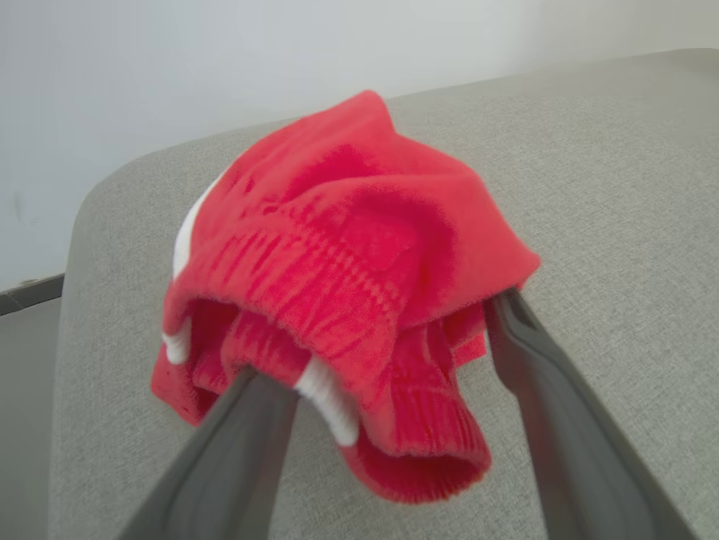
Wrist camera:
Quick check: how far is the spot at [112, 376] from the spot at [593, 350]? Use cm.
26

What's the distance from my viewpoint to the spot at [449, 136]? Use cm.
32

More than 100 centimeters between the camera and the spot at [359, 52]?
no

